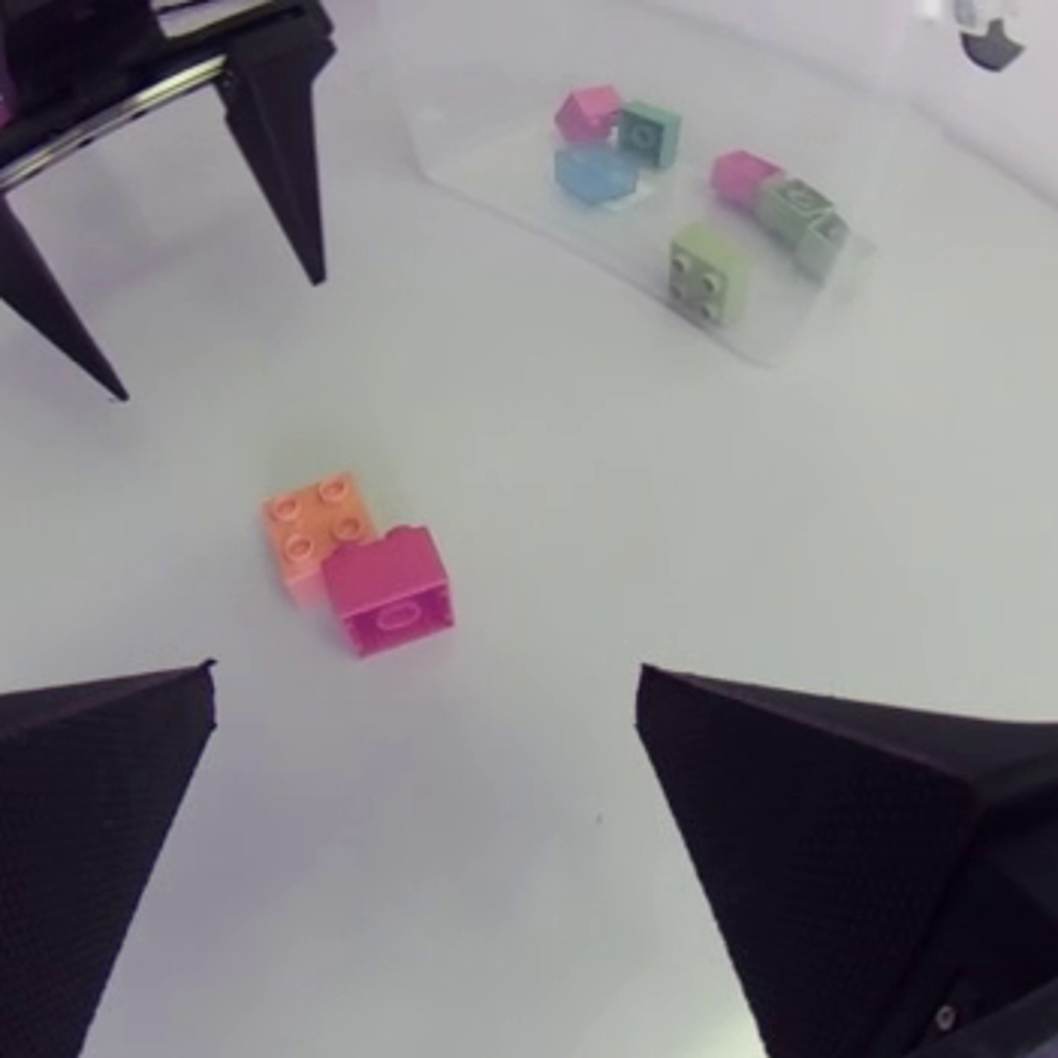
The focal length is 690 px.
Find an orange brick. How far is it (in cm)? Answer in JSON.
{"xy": [318, 516], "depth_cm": 21.1}
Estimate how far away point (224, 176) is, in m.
0.387
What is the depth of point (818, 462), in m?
0.230
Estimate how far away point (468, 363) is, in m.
0.270
